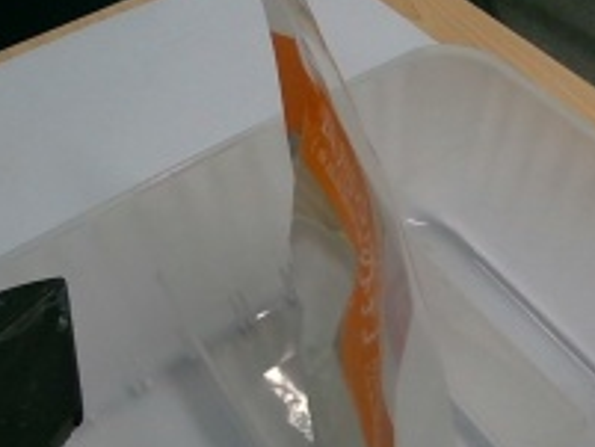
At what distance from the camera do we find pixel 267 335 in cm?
27.5

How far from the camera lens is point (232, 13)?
42.0 cm

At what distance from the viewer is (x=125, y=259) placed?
0.224 m

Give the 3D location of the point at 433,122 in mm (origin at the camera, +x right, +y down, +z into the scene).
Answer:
(57, -42, 270)

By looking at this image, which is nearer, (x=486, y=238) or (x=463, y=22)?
(x=486, y=238)

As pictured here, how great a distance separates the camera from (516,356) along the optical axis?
0.262m

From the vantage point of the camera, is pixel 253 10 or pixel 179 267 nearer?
pixel 179 267

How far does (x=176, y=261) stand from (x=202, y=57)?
195 mm

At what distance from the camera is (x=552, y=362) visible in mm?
259

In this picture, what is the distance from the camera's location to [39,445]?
7.7cm

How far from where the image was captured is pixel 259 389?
26.1 cm

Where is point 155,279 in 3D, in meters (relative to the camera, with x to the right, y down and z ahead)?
(-0.051, 0.021, 0.238)

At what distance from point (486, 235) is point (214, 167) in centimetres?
13.2

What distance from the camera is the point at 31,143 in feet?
1.188

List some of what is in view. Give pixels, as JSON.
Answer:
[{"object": "orange-and-white plastic pouch", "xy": [353, 294]}, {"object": "clear plastic tub", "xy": [593, 256]}]

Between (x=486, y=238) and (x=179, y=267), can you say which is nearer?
(x=179, y=267)

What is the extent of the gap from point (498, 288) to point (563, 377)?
0.048m

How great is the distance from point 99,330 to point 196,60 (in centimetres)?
20.9
